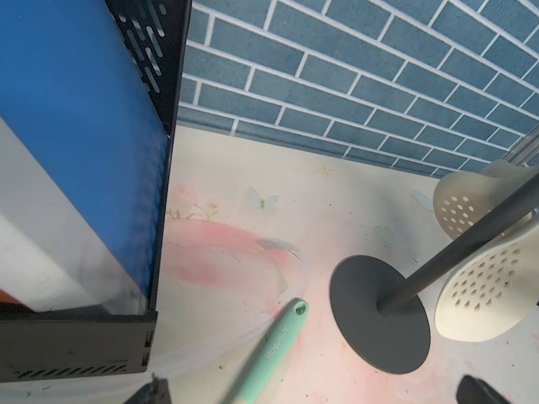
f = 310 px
How far does the mint-handled skimmer near (278, 345) sit from the gripper fingertips? About 20.0 centimeters
